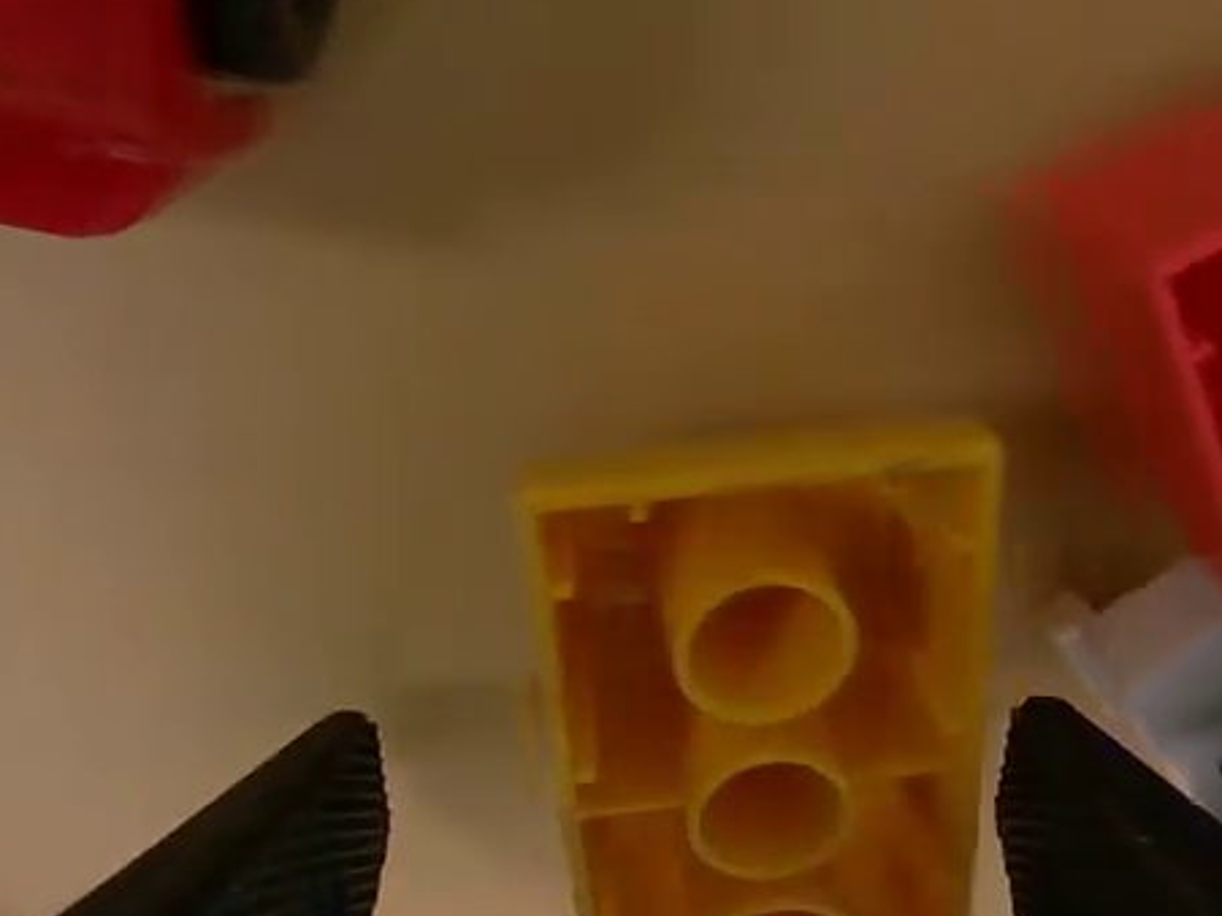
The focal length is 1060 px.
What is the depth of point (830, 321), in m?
0.09
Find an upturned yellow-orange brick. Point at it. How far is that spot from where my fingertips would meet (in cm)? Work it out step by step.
Where the fingertips would meet: at (697, 765), depth ≈ 9.5 cm
Upturned yellow-orange brick: at (770, 827), depth ≈ 8.4 cm
Ahead = object depth - fingertip depth = 8.4 - 9.5 = -1.1 cm
Right of the fingertips ≈ 0.6 cm
Down from the fingertips ≈ 0.1 cm
Straight-line distance = √(ahead² + right² + down²) = √((-1.1)² + 0.6² + 0.1²) = 1.3 cm
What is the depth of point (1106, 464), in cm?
9.9
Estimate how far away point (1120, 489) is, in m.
0.10
